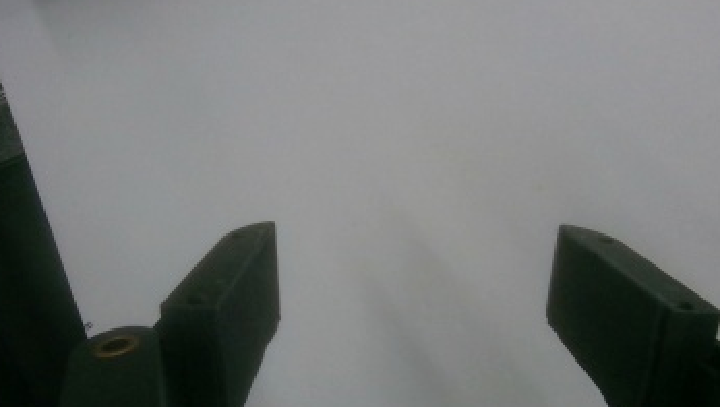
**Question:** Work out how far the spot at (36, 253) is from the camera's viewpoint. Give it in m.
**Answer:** 0.273 m

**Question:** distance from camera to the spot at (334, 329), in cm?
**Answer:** 17.9 cm

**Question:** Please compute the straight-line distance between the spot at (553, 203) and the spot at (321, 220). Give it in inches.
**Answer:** 4.1 in

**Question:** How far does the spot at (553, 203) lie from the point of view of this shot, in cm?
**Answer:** 19.7 cm

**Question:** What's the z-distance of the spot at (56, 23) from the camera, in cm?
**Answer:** 28.1 cm

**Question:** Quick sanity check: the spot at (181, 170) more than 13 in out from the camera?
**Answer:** no

